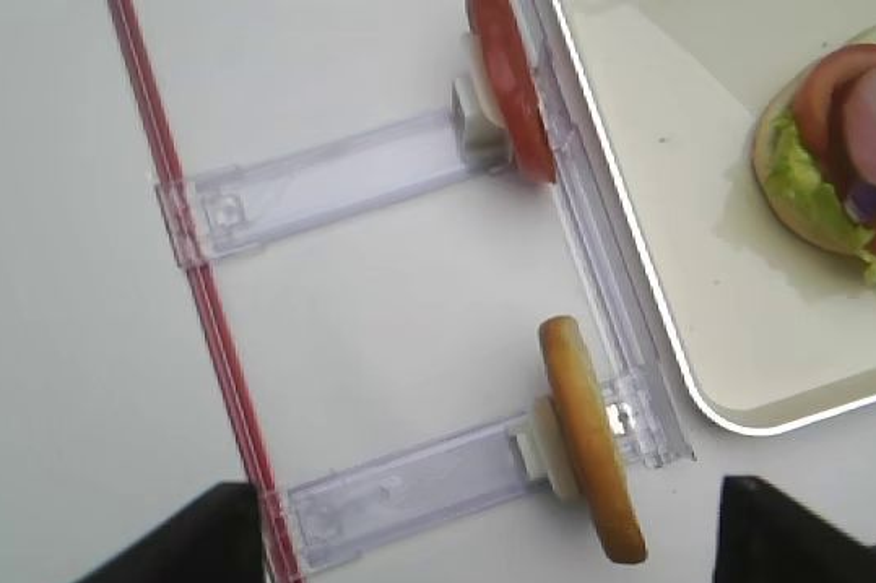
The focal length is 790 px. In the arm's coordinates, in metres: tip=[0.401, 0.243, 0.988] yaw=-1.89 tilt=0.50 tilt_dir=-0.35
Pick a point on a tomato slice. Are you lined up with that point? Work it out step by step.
Tomato slice: pixel (507, 83)
Where the gripper would land: (473, 481)
Gap right in the image ≈ 0.013 m
Gap up in the image ≈ 0.150 m
Image right, in the arm's axes = (cos(yaw), sin(yaw)) = (cos(-1.89), sin(-1.89)) = (-0.314, -0.949)
Image up, in the arm's axes = (-sin(yaw), cos(yaw)) = (0.949, -0.314)
Move = gap right × image right + gap up × image up = 0.013 × (-0.314, -0.949) + 0.150 × (0.949, -0.314) = (0.138, -0.059) m
Goal = tip + move = (0.401, 0.243) + (0.138, -0.059) = (0.539, 0.184) m
Length of the move = √(0.138² + (-0.059)²) = 0.150 m
Lined up (within 0.02 m)? 0.150 ≥ 0.02, so no
